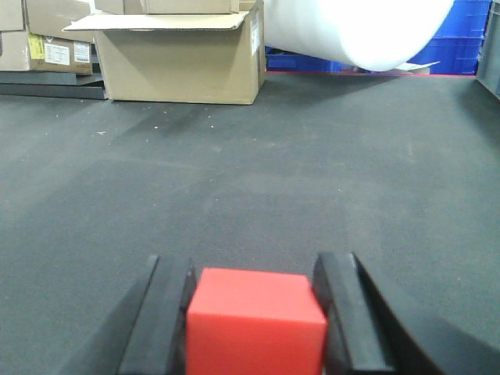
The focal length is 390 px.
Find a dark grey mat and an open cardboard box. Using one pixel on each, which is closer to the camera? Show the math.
Dark grey mat: at (312, 173), depth ≈ 72.4 cm
Open cardboard box: at (180, 66), depth ≈ 106.8 cm
Compare the depths: 72.4 < 106.8
Closer: dark grey mat
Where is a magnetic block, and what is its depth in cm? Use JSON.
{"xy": [257, 320], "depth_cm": 8.8}
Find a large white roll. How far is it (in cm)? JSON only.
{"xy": [367, 26], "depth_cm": 102.4}
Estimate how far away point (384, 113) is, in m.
0.95
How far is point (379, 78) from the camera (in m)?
1.20
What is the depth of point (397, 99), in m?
1.03
